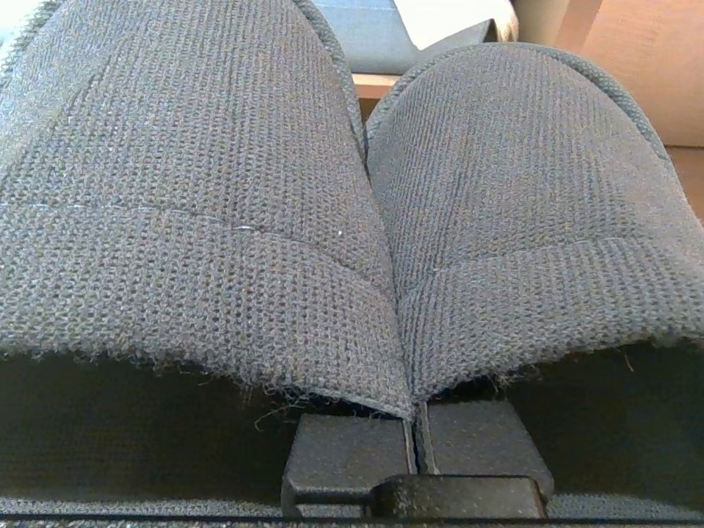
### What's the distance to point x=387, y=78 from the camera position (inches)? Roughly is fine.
23 in.

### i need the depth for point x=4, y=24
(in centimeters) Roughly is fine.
54 cm.

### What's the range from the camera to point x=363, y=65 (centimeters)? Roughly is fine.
58 cm.

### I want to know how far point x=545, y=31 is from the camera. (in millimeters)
544 mm.

